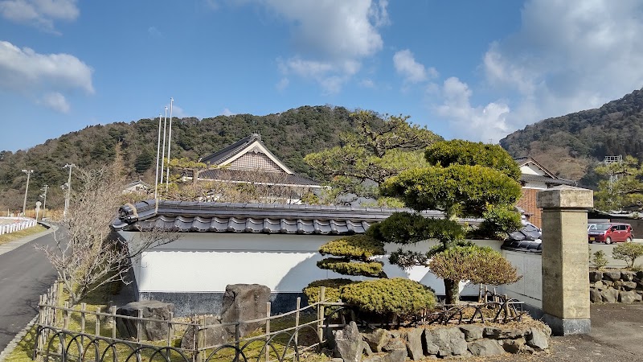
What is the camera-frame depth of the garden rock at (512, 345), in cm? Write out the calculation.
Opposite edges: (502, 346), (524, 345)
Actual size across the view ≈ 36.4 cm
Size in pixels = √((524 − 502)² + (346 − 345)²) = 22 px
Focal length ≈ 410 px
Depth = focal length × actual size ÷ size in pixels = 410 × 36.4 ÷ 22 = 678.4 cm
